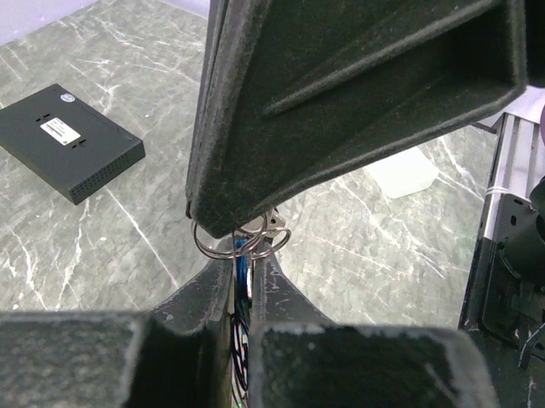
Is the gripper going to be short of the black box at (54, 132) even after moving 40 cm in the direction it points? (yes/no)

No

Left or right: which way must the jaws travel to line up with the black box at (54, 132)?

The answer is left.

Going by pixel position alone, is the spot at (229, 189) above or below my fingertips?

In the image, the spot at (229, 189) is above the fingertips.

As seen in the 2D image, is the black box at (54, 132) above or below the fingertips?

In the 2D image, the black box at (54, 132) is above the fingertips.

